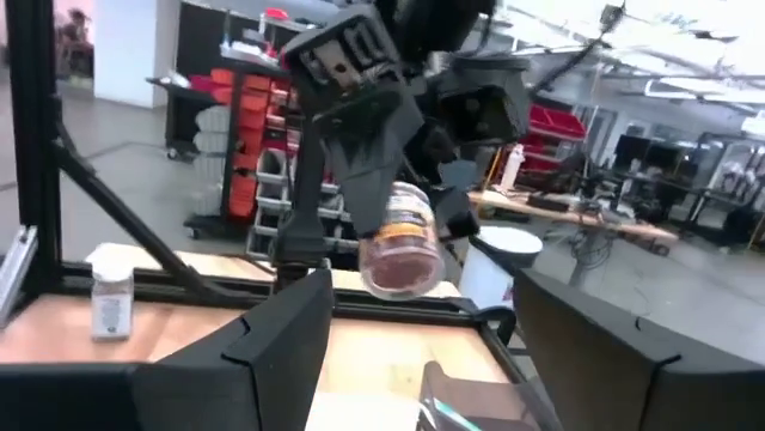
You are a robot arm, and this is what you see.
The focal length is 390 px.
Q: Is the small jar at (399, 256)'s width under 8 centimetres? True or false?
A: True
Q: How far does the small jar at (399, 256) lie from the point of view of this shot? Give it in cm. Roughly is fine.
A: Close to 18 centimetres.
